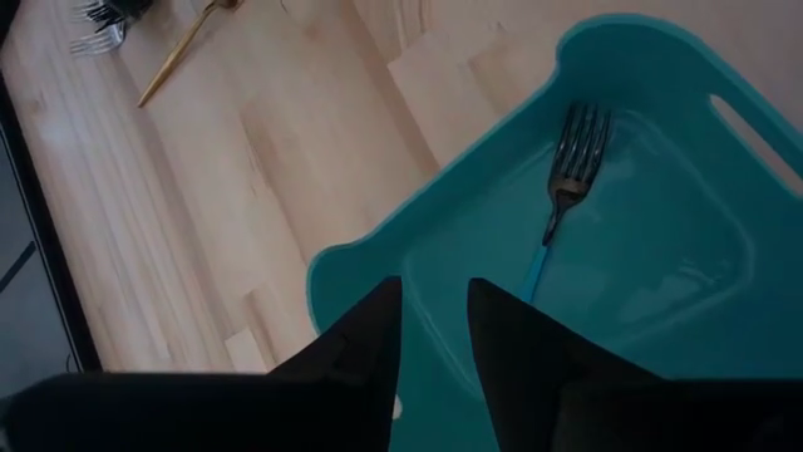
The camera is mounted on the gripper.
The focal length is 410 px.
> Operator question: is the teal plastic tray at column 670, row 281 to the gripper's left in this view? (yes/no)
no
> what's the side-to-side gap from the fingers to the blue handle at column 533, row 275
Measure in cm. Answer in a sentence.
The side-to-side move that centers the gripper on the blue handle at column 533, row 275 is 6.5 cm right.
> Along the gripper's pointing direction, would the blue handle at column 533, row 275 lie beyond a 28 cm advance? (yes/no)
no
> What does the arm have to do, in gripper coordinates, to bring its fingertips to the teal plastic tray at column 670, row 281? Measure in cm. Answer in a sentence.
Measured from the fingertips in the gripper's frame, the teal plastic tray at column 670, row 281 lies 12.4 cm right, 3.9 cm down and 8.6 cm forward.
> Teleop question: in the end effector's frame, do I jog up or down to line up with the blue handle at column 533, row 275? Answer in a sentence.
In the gripper's frame, the vertical direction toward the blue handle at column 533, row 275 is down.
